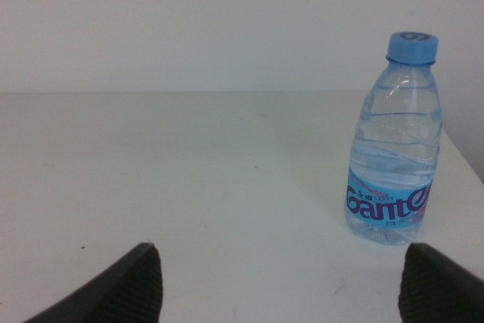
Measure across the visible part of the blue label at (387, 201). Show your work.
Real size ≈ 6.1 cm
Endpoints: (346, 195), (425, 208)
Size in the image = sqrt((425 - 346)^2 + (208 - 195)^2) = 80 px
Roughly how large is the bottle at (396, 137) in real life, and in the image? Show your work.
Real size ≈ 16.7 cm
Endpoints: (380, 242), (413, 32)
Size in the image = sqrt((413 - 380)^2 + (242 - 32)^2) = 213 px
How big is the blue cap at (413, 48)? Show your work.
Real size ≈ 2.9 cm
Endpoints: (389, 45), (436, 51)
Size in the image = sqrt((436 - 389)^2 + (51 - 45)^2) = 47 px
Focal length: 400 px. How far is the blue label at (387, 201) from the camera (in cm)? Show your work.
Distance from the camera = focal length * real size / size in the image = 400 * 6.1 / 80 = 30.5 cm
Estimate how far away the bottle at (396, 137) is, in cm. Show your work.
Distance from the camera = focal length * real size / size in the image = 400 * 16.7 / 213 = 31.4 cm
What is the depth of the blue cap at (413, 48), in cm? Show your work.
Distance from the camera = focal length * real size / size in the image = 400 * 2.9 / 47 = 24.7 cm
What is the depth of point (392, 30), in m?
0.59
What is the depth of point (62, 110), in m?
0.58
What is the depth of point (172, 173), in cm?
43.6
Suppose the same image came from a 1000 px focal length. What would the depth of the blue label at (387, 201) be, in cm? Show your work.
Distance from the camera = focal length * real size / size in the image = 1000 * 6.1 / 80 = 76.2 cm
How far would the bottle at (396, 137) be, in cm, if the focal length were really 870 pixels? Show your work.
Distance from the camera = focal length * real size / size in the image = 870 * 16.7 / 213 = 68.2 cm
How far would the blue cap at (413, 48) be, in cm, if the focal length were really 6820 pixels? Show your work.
Distance from the camera = focal length * real size / size in the image = 6820 * 2.9 / 47 = 420.8 cm
